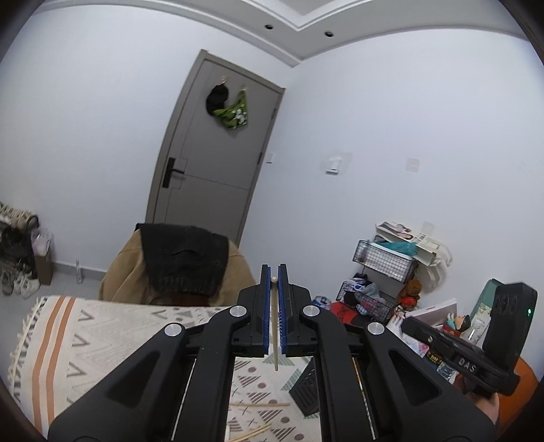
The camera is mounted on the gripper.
How far would I have to move to get from the black holder at (306,388) to pixel (208,114) in a straight line? (in feet)
Answer: 6 feet.
How much more distant from the viewpoint is pixel (321,174) than the black holder at (306,388)? (in feet)
Answer: 3 feet.
is pixel (208,114) closer than 8 feet to the camera
Answer: Yes.
Pixel (321,149) closer than 3 feet to the lens?
Answer: No.
Depth reading at pixel (184,231)? (in feet)
Answer: 2 feet.
